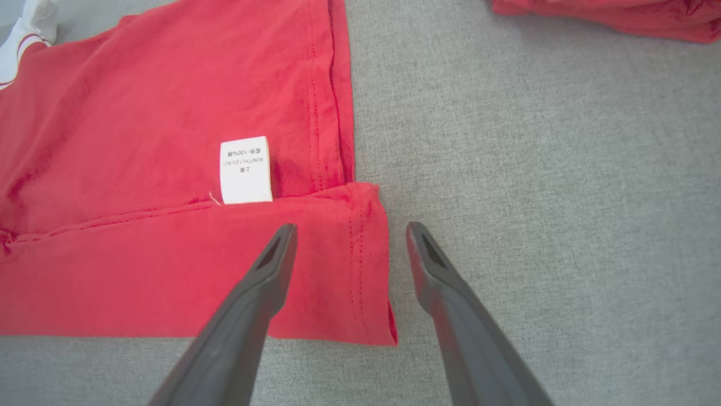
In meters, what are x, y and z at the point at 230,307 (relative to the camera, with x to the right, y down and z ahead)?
(-0.034, 0.022, 0.072)

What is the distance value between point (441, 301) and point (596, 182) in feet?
0.401

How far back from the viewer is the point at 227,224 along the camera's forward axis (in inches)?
5.85

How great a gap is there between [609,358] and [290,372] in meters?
0.154

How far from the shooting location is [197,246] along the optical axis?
0.155 meters

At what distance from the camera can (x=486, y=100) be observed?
0.503 feet

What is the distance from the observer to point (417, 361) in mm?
135

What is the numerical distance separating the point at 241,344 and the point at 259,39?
19.8 cm

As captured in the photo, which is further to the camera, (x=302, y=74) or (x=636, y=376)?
(x=302, y=74)

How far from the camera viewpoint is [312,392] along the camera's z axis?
14.1cm

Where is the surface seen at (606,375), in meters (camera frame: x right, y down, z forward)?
(0.114, 0.070, 0.123)

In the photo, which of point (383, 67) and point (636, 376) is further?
point (383, 67)

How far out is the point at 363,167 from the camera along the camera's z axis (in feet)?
0.513

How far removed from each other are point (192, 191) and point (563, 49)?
24.0 centimetres

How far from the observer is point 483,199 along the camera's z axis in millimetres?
143

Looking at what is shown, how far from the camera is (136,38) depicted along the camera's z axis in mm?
199

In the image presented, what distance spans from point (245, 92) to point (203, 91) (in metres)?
0.032

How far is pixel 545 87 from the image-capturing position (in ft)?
0.493

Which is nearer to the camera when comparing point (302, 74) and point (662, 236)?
point (662, 236)

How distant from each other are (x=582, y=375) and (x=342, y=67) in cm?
20.9

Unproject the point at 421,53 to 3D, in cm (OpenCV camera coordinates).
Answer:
(3.7, -10.4, 16.7)
